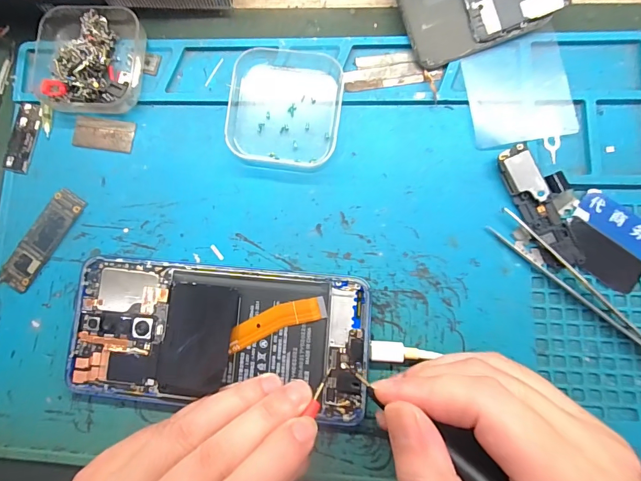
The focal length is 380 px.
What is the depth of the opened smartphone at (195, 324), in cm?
20.6
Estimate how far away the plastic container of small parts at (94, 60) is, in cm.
22.9
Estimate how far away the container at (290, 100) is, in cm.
22.4
